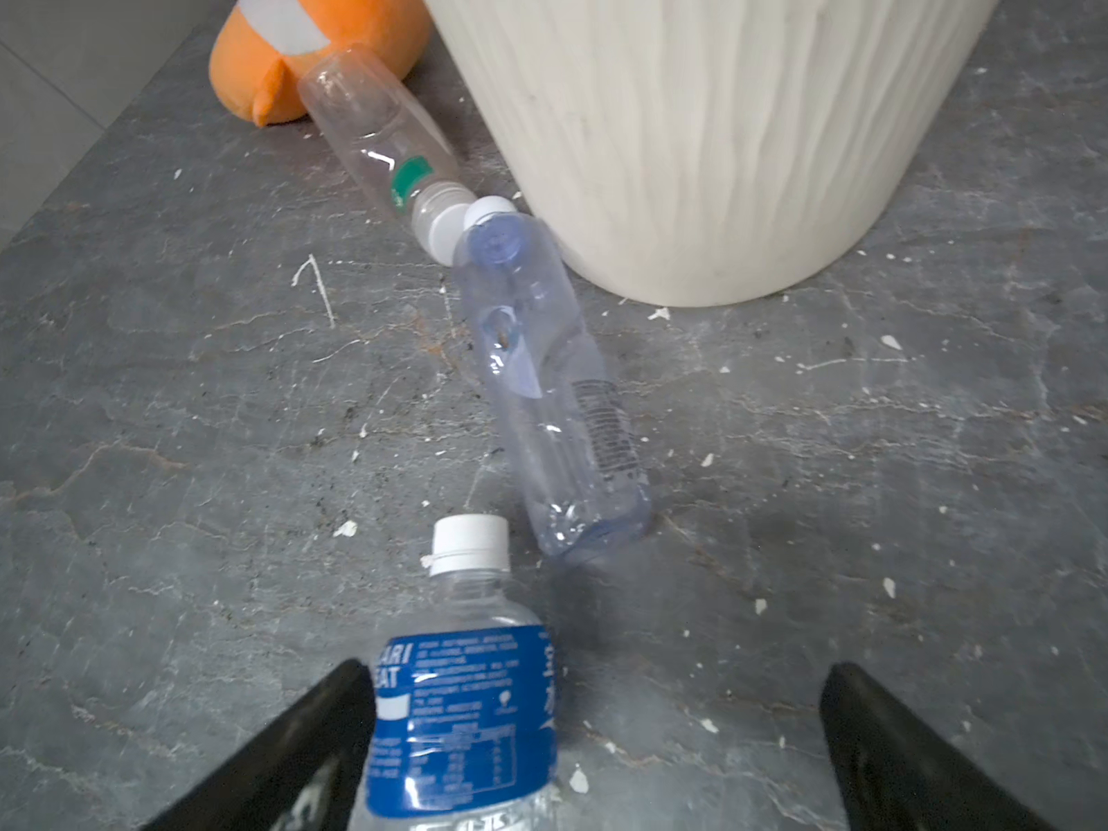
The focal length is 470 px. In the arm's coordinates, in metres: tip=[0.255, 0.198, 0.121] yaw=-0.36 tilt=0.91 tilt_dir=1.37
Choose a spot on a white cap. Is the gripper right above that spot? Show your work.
White cap: at (470, 543)
Spot straight below the gripper: (649, 659)
Gap right in the image ≈ -0.063 m
Gap up in the image ≈ 0.038 m
Image right, in the arm's axes = (cos(yaw), sin(yaw)) = (cos(-0.36), sin(-0.36)) = (0.936, -0.352)
Image up, in the arm's axes = (-sin(yaw), cos(yaw)) = (0.352, 0.936)
Move = gap right × image right + gap up × image up = -0.063 × (0.936, -0.352) + 0.038 × (0.352, 0.936) = (-0.046, 0.058) m
Goal = tip + move = (0.255, 0.198) + (-0.046, 0.058) = (0.209, 0.256) m
Distance to move = √((-0.046)² + 0.058²) = 0.074 m
Lined up (within 0.02 m)? 0.074 ≥ 0.02, so no
